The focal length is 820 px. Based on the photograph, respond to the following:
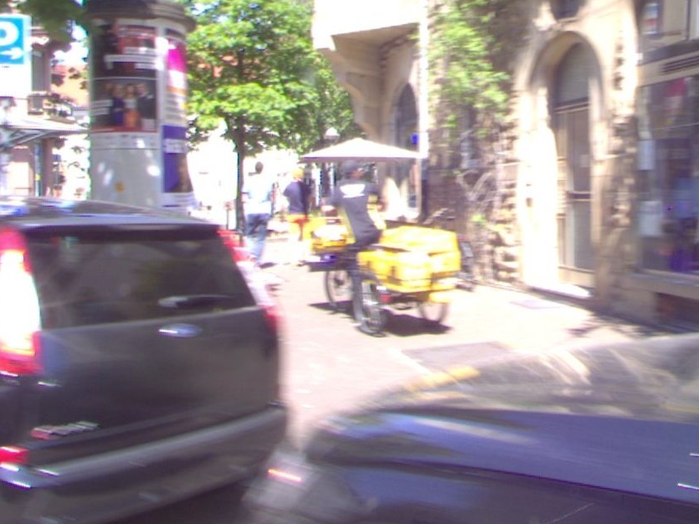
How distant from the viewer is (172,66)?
12.3 m

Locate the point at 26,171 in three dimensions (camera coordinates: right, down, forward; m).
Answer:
(-13.80, -3.93, 38.75)

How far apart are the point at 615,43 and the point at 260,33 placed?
18352 mm

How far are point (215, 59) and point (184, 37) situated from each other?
10.3m

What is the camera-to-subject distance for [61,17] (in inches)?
338

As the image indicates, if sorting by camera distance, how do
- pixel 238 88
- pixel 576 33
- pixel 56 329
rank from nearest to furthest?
1. pixel 56 329
2. pixel 576 33
3. pixel 238 88

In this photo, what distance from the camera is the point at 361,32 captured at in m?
15.6

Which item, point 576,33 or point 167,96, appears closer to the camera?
point 576,33

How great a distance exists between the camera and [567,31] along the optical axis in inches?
381

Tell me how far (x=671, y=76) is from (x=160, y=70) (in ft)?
24.2

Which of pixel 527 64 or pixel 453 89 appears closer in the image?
pixel 527 64

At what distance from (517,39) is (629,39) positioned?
8.99ft

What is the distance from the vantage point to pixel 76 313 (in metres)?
3.64

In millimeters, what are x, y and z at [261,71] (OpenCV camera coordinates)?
(-2701, -5880, 26873)

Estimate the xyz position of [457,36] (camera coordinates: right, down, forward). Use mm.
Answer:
(1505, -3022, 11219)

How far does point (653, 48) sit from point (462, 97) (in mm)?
3182

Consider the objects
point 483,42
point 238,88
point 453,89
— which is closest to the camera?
point 483,42

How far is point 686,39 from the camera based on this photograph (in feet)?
30.2

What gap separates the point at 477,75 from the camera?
11.0 metres

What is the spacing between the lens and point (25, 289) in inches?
140

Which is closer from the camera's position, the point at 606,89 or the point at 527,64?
the point at 606,89

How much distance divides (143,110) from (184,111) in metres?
0.66

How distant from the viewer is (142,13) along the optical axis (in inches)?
471
